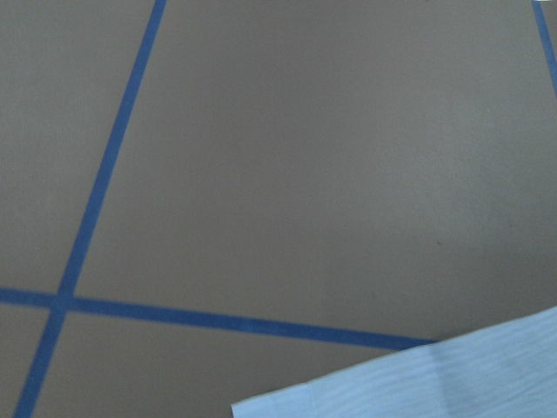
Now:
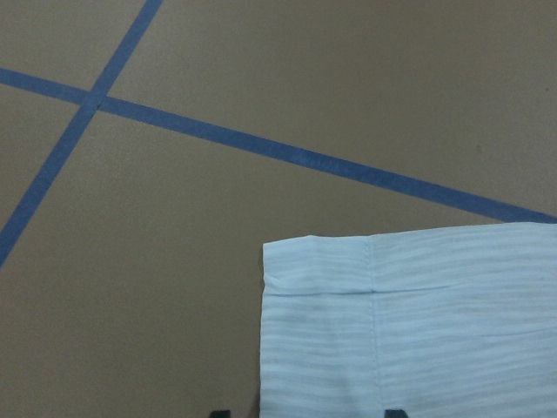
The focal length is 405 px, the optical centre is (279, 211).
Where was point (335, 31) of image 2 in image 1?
[255, 203]
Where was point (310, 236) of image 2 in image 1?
[266, 394]
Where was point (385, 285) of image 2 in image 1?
out of view
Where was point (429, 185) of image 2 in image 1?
[343, 330]
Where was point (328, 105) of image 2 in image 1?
[261, 274]
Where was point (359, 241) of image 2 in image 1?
[301, 390]
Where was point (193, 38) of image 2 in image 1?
[139, 225]
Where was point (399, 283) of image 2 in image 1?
[334, 417]
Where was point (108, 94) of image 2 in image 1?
[74, 294]
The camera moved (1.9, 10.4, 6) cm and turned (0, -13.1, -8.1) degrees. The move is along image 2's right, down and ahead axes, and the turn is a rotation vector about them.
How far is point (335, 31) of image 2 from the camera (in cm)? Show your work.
In image 1: (255, 203)
Lens distortion: small
Corrected for the turn = (255, 203) rotated by (0, 13.1, 8.1) degrees = (349, 206)
Disparity in y = 206 - 31 = 175 px
Pixels from centre = 206 - 211 = -5 px
Depth = (focal length · move down - pixels from centre · move ahead) / disparity = (405 · 10.4 - (-5) · 6) / 175 = (4212 - (-30)) / 175 = 4242 / 175 = 24.2 cm
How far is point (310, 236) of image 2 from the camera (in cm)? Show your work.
In image 1: (266, 394)
Lens distortion: small
Corrected for the turn = (266, 394) rotated by (0, 13.1, 8.1) degrees = (333, 399)
Disparity in y = 399 - 236 = 163 px
Pixels from centre = 399 - 211 = 188 px
Depth = (focal length · move down - pixels from centre · move ahead) / disparity = (405 · 10.4 - 188 · 6) / 163 = (4212 - 1128) / 163 = 3084 / 163 = 18.9 cm
